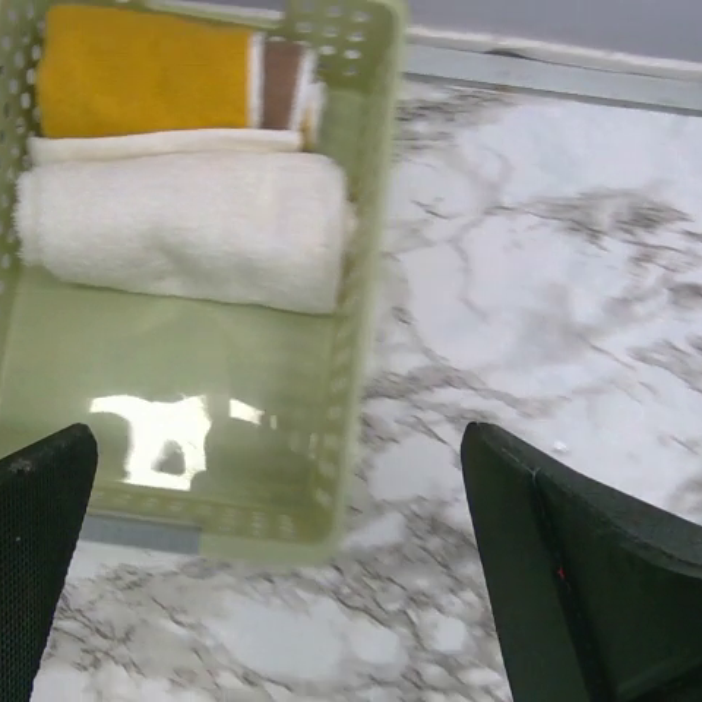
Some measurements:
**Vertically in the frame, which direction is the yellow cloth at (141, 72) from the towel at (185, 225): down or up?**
up

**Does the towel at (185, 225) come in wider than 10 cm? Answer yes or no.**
no

